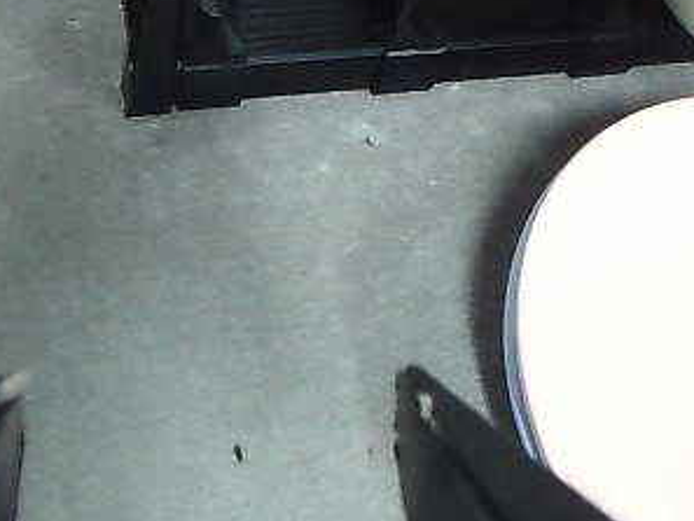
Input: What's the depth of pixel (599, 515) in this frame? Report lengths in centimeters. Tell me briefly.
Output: Close to 9.4 cm.
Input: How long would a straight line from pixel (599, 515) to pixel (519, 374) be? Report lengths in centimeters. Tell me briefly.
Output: Roughly 26.4 cm in a straight line.
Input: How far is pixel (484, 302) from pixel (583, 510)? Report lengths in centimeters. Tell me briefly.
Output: The distance is about 28.7 cm.
